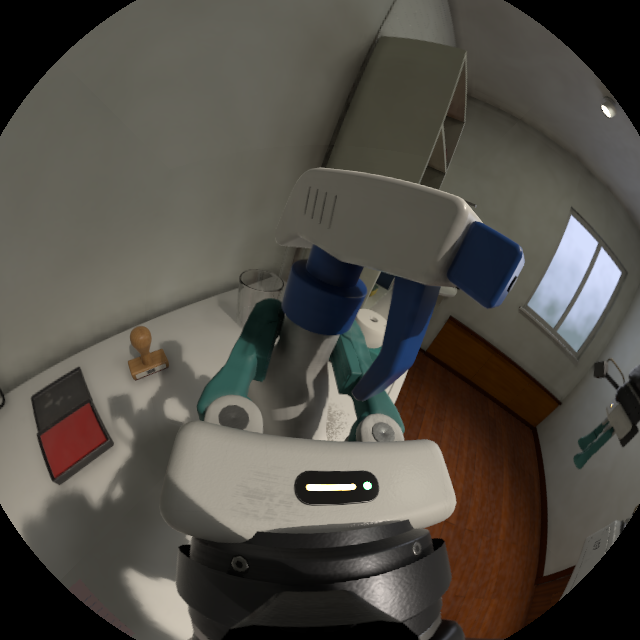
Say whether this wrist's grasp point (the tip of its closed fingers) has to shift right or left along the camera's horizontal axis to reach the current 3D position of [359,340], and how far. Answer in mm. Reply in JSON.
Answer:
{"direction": "right", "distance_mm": 28}

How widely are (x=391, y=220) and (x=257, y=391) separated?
111 mm

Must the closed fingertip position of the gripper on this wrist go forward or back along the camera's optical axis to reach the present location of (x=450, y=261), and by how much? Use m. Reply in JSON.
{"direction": "back", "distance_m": 0.079}

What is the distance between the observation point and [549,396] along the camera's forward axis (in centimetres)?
135.4

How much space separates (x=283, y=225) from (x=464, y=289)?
81 millimetres

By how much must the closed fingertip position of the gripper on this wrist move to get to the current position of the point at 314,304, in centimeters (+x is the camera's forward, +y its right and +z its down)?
(-4.3, 0.6, -0.8)

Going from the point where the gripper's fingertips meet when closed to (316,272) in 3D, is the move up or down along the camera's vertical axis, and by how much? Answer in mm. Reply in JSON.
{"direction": "up", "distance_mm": 20}

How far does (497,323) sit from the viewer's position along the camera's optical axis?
5.198 feet

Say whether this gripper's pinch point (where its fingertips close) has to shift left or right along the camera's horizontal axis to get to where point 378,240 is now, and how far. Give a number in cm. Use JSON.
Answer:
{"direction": "right", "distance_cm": 2.3}

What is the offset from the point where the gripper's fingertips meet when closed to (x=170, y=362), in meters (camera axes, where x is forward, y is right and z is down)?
(0.156, -0.218, 0.062)

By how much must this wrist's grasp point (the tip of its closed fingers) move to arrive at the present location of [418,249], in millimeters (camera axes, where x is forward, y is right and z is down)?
(-78, 30, -19)

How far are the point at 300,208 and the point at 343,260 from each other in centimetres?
3.4

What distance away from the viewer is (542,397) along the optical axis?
1409 millimetres

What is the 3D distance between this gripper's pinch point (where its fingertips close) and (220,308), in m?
0.355

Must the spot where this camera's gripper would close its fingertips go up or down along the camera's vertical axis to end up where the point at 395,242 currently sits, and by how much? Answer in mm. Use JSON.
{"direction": "up", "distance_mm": 22}

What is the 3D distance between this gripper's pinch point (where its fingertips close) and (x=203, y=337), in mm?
293

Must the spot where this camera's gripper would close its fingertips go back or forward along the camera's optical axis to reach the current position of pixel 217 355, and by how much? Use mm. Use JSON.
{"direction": "forward", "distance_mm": 203}

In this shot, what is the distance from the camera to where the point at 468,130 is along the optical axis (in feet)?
3.602

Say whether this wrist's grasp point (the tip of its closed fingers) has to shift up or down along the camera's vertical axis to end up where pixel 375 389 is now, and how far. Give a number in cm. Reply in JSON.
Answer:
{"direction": "down", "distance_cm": 2.0}

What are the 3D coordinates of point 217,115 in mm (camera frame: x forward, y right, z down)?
(215, -160, -319)
